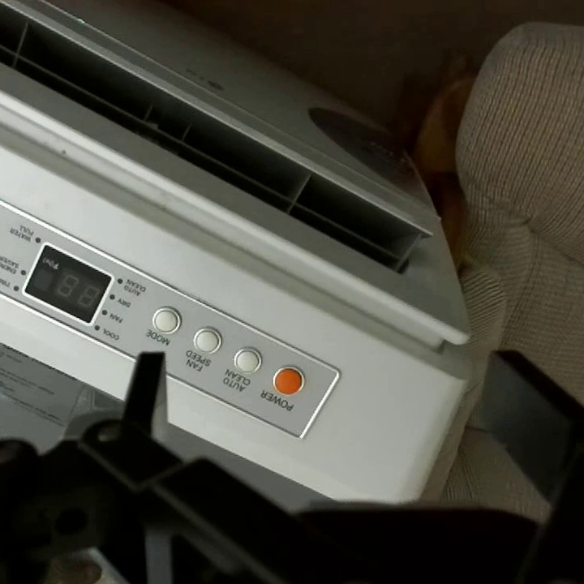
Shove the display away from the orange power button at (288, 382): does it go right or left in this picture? left
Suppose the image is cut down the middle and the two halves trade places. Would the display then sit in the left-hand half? no
